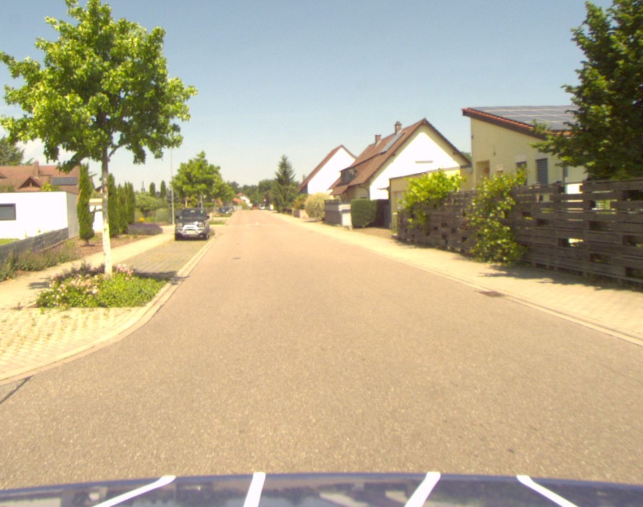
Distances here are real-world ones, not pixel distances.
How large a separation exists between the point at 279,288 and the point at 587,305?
5.36 meters

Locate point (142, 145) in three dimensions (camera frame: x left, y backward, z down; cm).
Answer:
(333, -897, -198)

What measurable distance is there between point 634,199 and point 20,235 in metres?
25.7

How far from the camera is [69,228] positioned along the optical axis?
83.2 ft

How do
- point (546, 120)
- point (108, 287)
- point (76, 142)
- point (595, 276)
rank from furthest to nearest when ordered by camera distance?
point (546, 120), point (595, 276), point (108, 287), point (76, 142)

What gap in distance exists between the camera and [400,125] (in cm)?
4817

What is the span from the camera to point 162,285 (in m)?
11.1

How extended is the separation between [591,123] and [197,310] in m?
7.25

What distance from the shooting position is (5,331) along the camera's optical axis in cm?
711

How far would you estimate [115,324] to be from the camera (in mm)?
7551

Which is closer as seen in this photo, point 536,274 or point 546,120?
point 536,274

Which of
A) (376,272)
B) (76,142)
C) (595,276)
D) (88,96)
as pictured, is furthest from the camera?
(376,272)

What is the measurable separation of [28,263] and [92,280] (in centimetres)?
395

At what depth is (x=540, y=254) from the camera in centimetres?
1193

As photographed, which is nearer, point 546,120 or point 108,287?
point 108,287

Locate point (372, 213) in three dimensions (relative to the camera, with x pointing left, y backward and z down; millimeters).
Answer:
(-2876, -32364, -2545)

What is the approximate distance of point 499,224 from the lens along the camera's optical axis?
13698 mm

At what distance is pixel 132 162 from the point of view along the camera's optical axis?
9.94 m

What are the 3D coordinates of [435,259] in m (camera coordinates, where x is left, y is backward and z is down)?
(-3.12, -15.46, 0.14)

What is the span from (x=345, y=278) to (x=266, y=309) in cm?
350

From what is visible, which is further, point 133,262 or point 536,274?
point 133,262

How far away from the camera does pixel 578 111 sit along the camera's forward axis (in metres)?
9.15

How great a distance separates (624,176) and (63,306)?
9.59 metres
